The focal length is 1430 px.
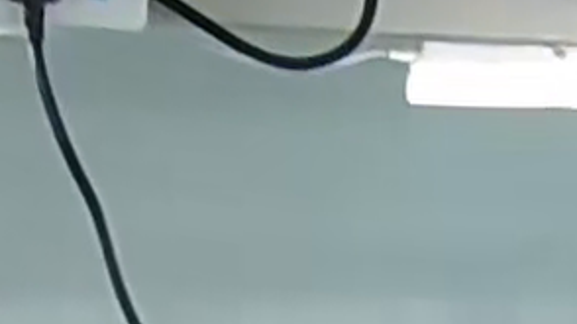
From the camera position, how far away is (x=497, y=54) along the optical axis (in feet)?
2.937

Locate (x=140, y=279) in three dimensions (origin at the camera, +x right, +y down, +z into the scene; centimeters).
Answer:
(-13.0, 10.3, 124.9)

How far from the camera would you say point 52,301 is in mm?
1061

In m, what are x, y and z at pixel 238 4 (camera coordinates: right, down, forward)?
(-0.029, -0.090, 0.826)

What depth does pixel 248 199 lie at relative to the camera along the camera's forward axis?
1305 millimetres

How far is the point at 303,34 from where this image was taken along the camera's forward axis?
83.3 cm

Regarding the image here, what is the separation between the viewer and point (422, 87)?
89.3 cm

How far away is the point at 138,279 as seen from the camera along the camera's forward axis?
49.11 inches

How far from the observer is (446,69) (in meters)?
0.891

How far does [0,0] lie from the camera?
2.539 ft

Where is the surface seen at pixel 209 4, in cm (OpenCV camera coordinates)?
(-4.5, -8.9, 81.9)

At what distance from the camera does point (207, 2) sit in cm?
81.9
